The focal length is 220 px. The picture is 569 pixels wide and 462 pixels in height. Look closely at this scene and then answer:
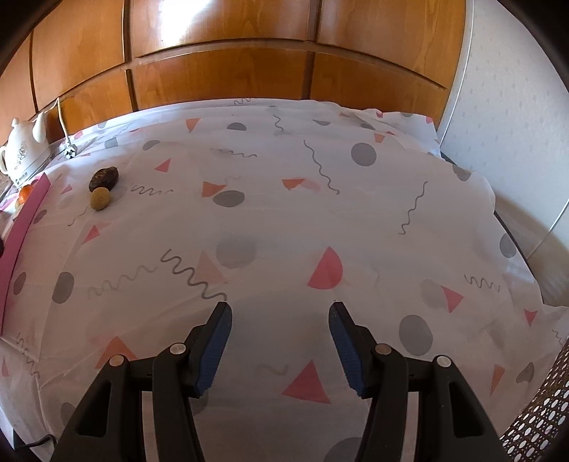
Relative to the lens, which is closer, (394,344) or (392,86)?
(394,344)

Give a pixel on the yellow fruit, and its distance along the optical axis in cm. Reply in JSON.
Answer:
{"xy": [100, 198], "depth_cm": 17.7}

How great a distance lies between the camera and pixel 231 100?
365 millimetres

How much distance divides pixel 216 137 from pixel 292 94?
0.224 m

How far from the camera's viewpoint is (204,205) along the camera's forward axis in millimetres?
194

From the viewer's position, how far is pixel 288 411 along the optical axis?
0.093 m

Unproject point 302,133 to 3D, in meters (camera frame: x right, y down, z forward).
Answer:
(0.033, -0.169, 0.290)

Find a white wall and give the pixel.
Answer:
(516, 107)

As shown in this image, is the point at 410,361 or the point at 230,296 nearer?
the point at 410,361

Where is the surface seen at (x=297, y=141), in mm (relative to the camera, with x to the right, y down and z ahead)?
(22, -134, 250)

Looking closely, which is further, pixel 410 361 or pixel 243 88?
pixel 243 88

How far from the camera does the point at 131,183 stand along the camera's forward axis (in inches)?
8.46

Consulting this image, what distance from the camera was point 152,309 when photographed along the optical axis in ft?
0.410

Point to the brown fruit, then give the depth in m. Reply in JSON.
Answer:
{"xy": [104, 178], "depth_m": 0.194}

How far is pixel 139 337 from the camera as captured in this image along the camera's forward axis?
0.110 metres

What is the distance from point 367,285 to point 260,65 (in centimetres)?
44.2

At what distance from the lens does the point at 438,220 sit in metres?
0.197

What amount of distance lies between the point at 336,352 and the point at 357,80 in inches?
19.81

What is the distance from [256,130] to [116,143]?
24.9cm

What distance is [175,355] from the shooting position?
0.229 ft
